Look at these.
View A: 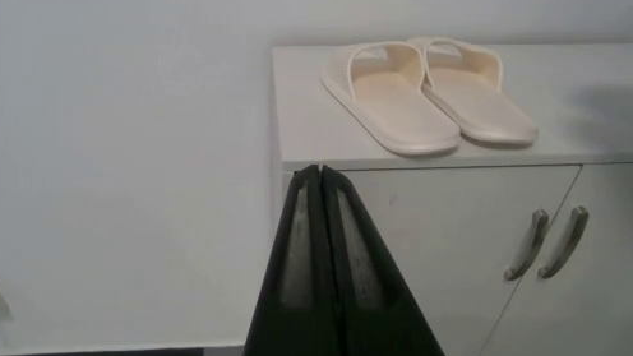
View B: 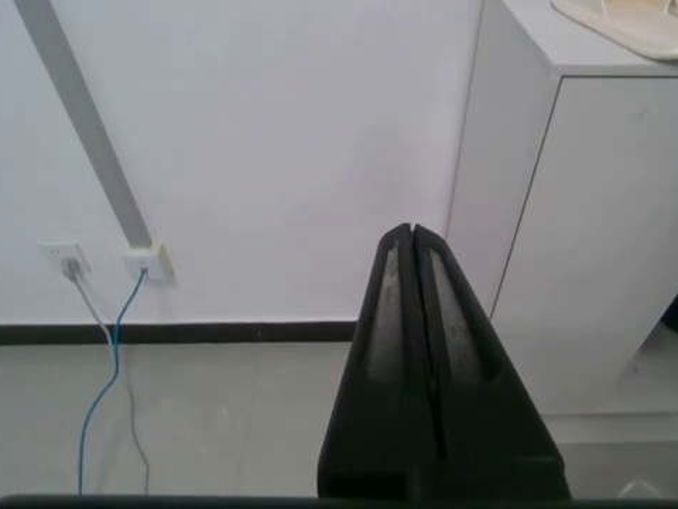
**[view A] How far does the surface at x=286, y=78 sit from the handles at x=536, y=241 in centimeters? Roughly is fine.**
26 centimeters

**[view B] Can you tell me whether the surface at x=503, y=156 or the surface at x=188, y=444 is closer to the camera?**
the surface at x=503, y=156

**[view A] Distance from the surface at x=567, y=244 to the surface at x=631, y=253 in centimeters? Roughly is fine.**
8 centimeters

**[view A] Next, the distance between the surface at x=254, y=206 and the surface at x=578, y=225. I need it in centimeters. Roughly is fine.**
39 centimeters

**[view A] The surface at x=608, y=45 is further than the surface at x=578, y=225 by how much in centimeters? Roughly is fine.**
19 centimeters

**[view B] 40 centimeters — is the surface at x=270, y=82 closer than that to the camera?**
nope

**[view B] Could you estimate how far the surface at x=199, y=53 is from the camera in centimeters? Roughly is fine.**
56 centimeters

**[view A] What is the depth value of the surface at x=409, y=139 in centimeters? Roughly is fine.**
29 centimeters

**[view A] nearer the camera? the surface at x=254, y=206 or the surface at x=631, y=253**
the surface at x=631, y=253

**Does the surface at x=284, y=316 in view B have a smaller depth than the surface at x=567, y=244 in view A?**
nope

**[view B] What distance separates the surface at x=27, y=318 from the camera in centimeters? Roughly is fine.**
87 centimeters

